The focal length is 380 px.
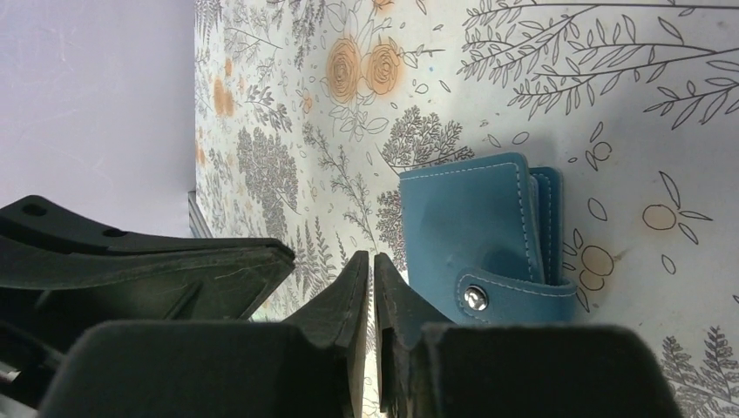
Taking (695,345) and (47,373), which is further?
(47,373)

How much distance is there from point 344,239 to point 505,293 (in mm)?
147

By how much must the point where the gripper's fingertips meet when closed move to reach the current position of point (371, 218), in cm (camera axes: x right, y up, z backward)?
(0.0, 1.5, -8.4)

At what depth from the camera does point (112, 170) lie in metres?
0.586

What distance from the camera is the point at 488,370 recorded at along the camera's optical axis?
0.102 ft

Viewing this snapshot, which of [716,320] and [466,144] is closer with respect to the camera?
[716,320]

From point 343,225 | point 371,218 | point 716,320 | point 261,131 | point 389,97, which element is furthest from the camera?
point 261,131

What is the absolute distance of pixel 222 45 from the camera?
0.414m

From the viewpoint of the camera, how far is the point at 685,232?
0.109 m

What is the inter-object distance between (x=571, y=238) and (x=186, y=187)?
674 millimetres

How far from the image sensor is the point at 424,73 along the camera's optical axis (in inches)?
7.13

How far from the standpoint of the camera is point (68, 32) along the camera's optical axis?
46.5 cm

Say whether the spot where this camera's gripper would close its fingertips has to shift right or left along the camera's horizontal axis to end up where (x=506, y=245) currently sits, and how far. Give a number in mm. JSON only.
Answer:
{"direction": "right", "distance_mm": 48}

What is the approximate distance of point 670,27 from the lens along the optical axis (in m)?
0.105

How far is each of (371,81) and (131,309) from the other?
0.162 meters

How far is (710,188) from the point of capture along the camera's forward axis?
0.103 meters

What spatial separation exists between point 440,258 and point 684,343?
84 mm

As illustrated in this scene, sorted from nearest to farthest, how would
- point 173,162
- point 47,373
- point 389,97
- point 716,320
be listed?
point 716,320
point 47,373
point 389,97
point 173,162

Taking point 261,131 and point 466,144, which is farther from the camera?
point 261,131

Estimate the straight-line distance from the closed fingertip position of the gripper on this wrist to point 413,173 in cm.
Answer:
4.7

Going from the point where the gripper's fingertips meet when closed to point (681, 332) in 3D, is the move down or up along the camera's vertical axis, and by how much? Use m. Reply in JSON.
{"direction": "down", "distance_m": 0.018}

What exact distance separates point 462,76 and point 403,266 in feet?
0.347

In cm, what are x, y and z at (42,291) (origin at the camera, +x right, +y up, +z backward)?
(-12.0, -2.8, -13.6)

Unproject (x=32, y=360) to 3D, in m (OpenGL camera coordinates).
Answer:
(-0.123, -0.054, -0.135)

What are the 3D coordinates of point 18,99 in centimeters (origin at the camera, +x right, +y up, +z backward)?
(-45.2, 14.5, -47.6)

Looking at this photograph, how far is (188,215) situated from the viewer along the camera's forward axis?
706 millimetres

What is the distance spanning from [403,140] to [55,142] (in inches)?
22.34
